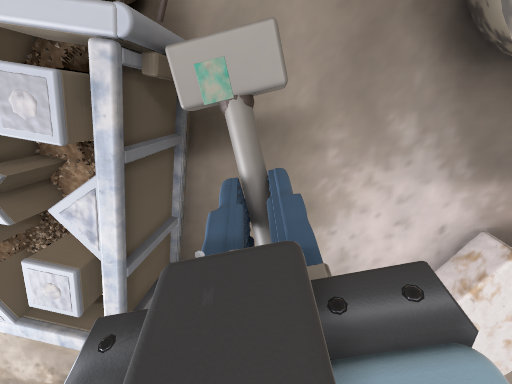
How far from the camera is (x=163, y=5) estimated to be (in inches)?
6.08

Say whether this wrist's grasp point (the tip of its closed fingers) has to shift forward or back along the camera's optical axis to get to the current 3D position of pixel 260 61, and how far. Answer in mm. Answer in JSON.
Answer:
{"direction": "back", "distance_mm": 27}

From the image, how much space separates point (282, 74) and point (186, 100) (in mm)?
51

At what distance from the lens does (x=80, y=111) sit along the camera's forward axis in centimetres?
15.5

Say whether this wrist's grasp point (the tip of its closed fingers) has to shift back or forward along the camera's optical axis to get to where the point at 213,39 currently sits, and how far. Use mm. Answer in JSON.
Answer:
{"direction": "back", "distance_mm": 29}

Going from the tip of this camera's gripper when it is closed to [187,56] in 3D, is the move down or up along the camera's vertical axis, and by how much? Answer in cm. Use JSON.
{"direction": "up", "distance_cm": 6.9}

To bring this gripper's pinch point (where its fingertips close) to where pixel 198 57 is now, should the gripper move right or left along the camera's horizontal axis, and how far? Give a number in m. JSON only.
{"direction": "left", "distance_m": 0.030}

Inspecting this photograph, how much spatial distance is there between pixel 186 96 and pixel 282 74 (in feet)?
0.166

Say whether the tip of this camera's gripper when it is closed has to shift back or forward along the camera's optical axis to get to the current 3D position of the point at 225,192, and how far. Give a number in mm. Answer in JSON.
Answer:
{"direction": "back", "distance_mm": 20}

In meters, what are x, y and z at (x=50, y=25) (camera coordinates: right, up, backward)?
(-0.099, 0.080, -0.127)

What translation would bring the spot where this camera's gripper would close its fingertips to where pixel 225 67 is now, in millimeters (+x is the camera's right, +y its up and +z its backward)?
(-17, 63, 26)

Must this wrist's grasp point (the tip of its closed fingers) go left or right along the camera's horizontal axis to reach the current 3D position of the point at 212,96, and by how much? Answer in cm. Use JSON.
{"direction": "left", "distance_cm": 2.4}

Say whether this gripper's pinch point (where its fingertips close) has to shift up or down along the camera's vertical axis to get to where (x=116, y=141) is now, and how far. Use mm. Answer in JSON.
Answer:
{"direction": "up", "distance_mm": 28}

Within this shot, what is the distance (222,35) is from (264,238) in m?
0.109

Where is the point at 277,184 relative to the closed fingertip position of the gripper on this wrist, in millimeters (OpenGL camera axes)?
(10, 4, 25)

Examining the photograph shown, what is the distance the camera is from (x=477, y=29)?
0.628ft

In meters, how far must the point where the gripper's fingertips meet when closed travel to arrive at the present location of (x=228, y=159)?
0.096

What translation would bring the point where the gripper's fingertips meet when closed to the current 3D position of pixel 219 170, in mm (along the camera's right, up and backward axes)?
(-36, 21, -92)

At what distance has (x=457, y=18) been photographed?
0.191m

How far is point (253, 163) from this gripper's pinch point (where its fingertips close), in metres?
0.022
